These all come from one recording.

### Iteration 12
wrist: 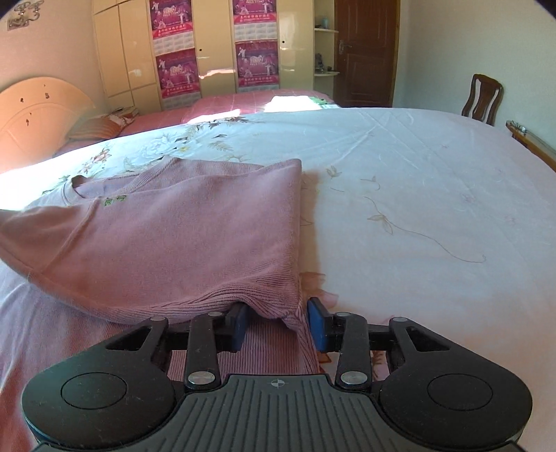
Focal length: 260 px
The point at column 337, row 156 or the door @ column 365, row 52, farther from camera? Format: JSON {"value": "door @ column 365, row 52"}
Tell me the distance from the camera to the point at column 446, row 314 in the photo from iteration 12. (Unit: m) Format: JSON {"value_m": 0.152}

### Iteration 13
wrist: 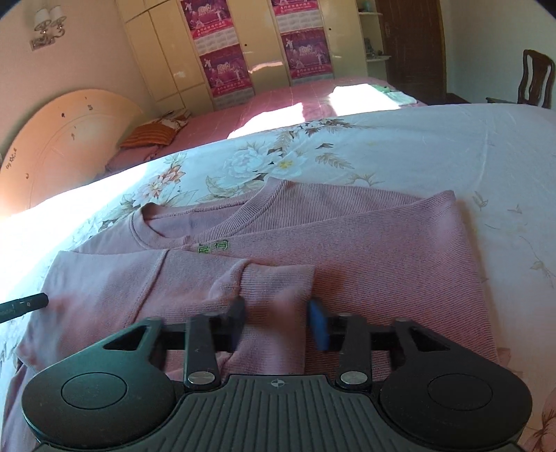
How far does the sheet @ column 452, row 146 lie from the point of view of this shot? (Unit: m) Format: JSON {"value_m": 0.261}

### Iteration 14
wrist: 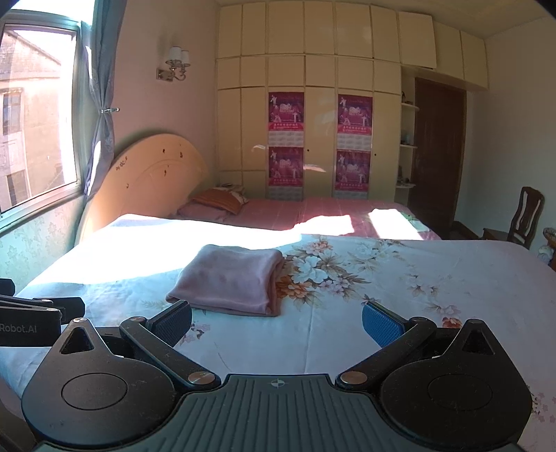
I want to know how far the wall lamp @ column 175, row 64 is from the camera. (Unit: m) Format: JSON {"value_m": 1.465}
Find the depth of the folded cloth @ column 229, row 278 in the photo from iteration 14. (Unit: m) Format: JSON {"value_m": 0.604}
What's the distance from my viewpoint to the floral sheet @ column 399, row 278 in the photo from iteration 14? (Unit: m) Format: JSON {"value_m": 0.646}
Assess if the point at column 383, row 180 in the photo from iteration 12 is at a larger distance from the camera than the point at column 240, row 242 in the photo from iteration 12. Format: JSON {"value": true}
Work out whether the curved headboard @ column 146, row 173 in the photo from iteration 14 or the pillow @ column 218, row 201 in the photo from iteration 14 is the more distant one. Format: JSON {"value": "pillow"}
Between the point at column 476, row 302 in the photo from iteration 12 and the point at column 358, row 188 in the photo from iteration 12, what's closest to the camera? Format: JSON {"value": "point at column 476, row 302 in the photo from iteration 12"}
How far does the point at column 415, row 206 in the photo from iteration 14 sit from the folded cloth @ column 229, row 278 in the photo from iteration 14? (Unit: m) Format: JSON {"value_m": 3.378}
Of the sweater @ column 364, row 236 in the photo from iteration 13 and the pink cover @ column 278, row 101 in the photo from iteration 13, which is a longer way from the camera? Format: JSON {"value": "pink cover"}
